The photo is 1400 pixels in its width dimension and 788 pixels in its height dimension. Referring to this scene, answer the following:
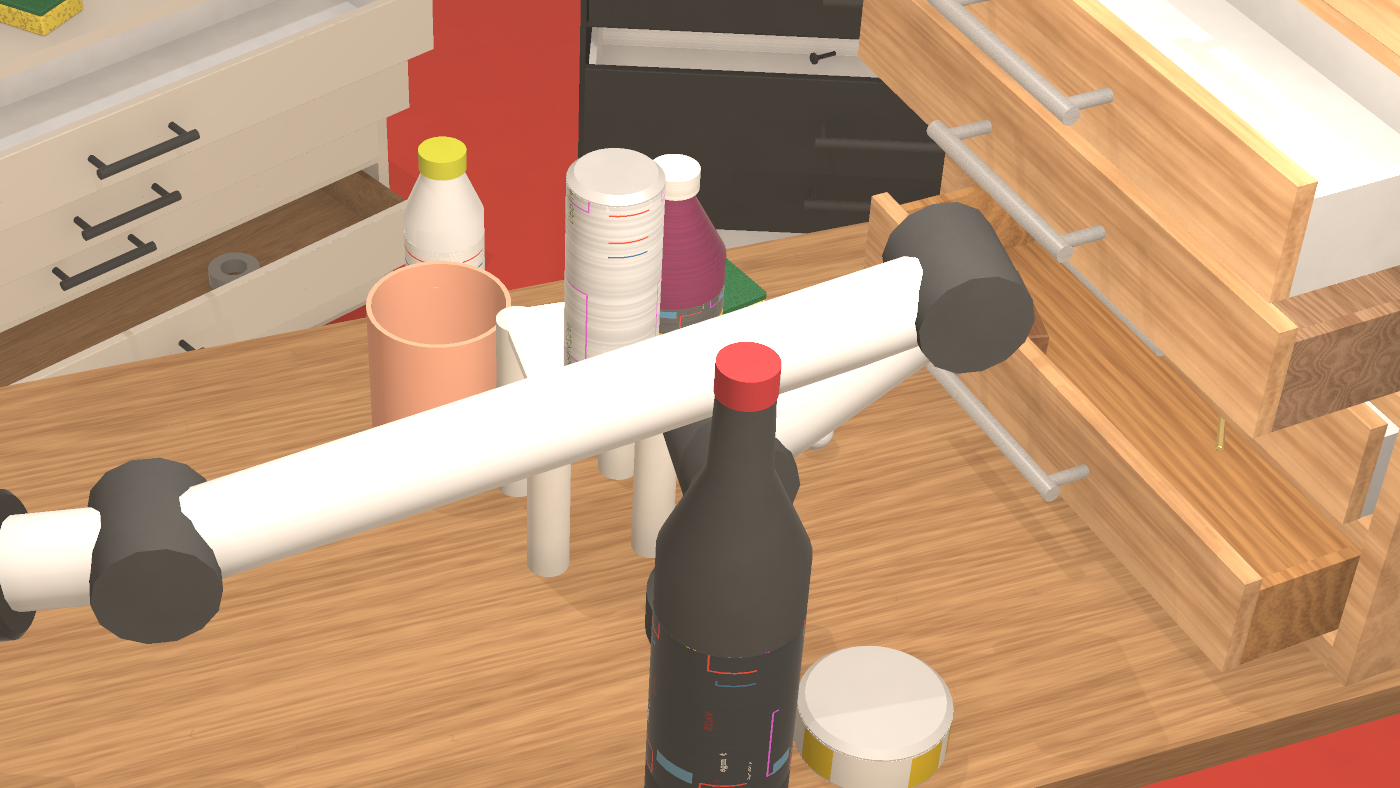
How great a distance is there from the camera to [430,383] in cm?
137.9

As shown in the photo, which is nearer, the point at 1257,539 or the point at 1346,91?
the point at 1346,91

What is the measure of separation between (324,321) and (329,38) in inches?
19.42

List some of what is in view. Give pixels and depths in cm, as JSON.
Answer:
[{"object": "bottle", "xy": [730, 600], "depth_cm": 110.0}]

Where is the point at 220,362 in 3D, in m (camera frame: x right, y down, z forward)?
(-0.311, -0.020, 1.519)

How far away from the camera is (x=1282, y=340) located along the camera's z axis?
1.157m

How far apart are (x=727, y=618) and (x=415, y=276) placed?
1.351ft

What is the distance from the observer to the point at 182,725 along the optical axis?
1.273 m

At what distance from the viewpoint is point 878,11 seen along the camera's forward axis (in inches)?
56.40

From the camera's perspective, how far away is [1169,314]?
1233 millimetres

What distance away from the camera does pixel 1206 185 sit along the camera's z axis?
1155mm

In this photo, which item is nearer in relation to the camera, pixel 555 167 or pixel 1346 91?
pixel 1346 91

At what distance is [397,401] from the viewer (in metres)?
1.396

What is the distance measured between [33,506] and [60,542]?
0.287m

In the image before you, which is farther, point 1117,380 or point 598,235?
point 1117,380

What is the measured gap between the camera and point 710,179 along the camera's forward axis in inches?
109.47

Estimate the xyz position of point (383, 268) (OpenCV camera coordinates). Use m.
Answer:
(-0.374, -0.148, 2.765)

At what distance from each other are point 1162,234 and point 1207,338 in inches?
2.35
